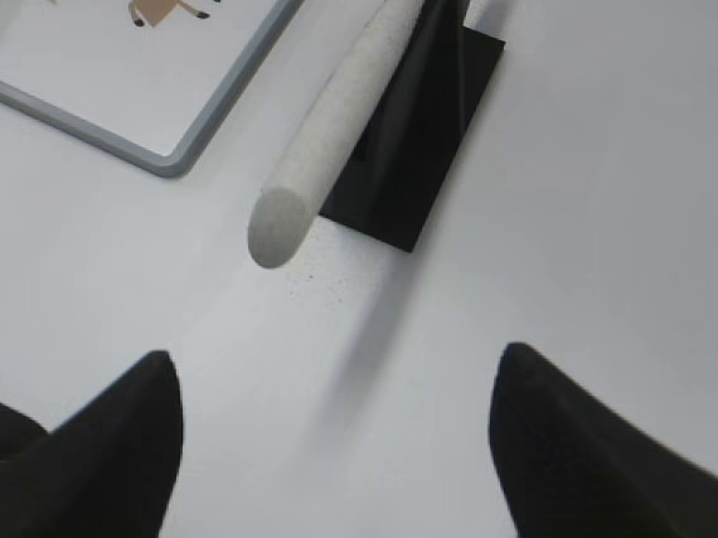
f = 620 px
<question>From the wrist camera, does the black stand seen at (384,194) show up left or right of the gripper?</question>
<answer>Right</answer>
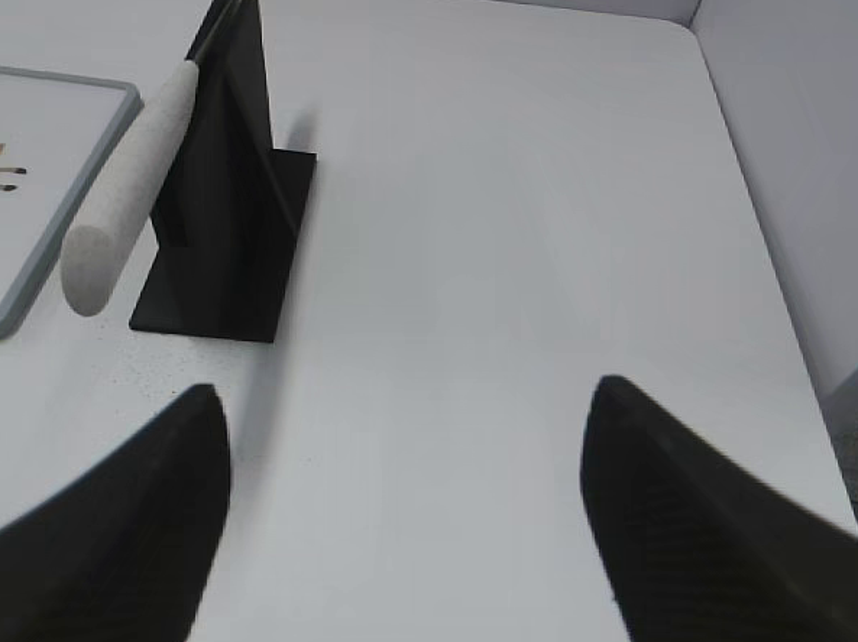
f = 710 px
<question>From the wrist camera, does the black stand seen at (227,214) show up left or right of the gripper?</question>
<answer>Left</answer>
